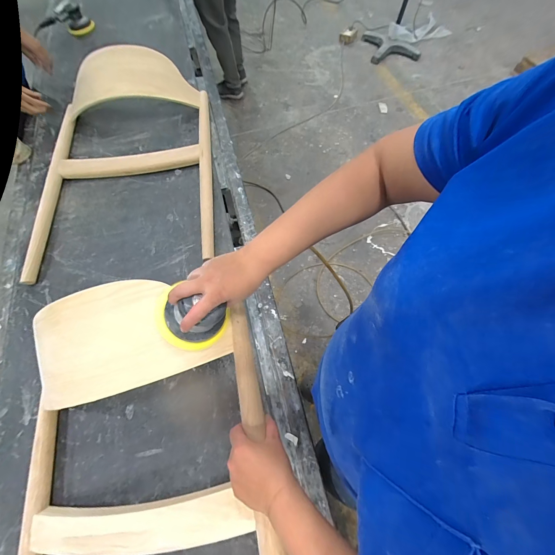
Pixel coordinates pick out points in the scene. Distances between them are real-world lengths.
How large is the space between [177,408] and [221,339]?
0.256 m

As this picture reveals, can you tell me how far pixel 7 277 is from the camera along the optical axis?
0.740 m

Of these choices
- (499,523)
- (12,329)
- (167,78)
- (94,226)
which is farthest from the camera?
(167,78)

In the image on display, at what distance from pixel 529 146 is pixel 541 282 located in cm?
9.1

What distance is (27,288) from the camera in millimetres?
722

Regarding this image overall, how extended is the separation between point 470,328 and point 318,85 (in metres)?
2.412

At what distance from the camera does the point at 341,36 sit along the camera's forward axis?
86.90 inches

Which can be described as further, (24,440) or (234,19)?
(234,19)

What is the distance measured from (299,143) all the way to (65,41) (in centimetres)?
128.3

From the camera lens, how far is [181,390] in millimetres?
618

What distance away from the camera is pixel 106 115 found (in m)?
1.023

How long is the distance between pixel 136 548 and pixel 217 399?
0.834 feet

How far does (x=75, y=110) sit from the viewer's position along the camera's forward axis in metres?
0.960

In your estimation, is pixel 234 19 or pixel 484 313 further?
pixel 234 19

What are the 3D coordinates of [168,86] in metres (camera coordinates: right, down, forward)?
(-0.370, -0.646, 0.920)

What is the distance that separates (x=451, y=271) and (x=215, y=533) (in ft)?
1.533

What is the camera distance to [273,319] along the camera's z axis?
685 mm

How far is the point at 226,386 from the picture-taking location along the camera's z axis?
62.0 centimetres

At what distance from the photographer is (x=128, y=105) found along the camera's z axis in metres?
1.043

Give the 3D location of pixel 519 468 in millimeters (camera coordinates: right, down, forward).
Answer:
(118, 93, 133)

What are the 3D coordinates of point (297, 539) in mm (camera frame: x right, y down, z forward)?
(22, 295, 306)

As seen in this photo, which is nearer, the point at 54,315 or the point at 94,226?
the point at 54,315

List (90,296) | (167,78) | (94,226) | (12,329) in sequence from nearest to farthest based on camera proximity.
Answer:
(90,296) < (12,329) < (94,226) < (167,78)
